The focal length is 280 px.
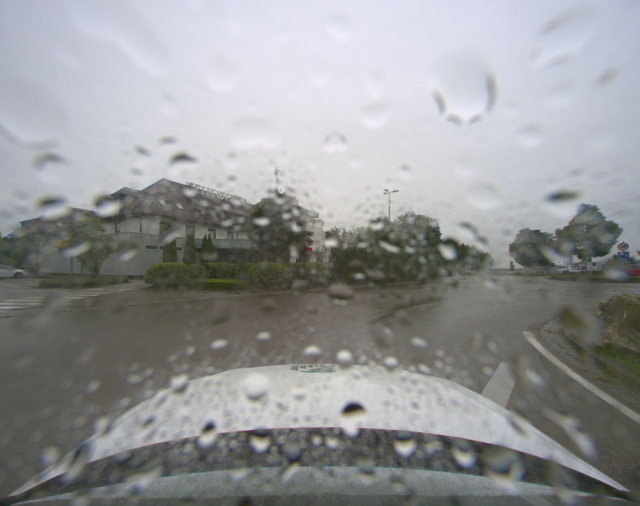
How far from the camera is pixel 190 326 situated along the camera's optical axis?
616 cm

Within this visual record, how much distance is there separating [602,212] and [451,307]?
25.0m

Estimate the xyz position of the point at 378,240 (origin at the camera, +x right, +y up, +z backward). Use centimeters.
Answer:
(631, 136, -3067)

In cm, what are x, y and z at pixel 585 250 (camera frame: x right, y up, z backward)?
(2222, 19, -2407)

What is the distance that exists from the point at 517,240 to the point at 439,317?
57.4 metres

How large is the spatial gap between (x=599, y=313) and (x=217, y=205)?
39529mm

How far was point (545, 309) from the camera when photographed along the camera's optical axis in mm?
8371

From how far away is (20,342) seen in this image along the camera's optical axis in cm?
491

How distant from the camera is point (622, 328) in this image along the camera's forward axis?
4.26 meters

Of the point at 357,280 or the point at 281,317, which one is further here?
the point at 357,280

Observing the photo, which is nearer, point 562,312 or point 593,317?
point 593,317

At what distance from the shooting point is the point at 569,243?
24876mm

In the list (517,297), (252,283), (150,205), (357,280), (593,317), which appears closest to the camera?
(593,317)

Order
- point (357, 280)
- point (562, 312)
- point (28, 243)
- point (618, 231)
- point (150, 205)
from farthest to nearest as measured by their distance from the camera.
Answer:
point (28, 243) → point (150, 205) → point (618, 231) → point (357, 280) → point (562, 312)

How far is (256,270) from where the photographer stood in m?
15.9

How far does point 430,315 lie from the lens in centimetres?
780

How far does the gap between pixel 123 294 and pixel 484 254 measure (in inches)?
3511

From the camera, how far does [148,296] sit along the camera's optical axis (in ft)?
50.2

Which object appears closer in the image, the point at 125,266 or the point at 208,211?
the point at 125,266

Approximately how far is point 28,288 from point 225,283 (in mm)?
10867

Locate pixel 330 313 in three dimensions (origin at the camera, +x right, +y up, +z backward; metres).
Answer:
(0.29, -1.73, -8.03)

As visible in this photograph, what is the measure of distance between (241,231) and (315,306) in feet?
108

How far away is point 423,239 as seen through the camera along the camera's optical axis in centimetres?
3894
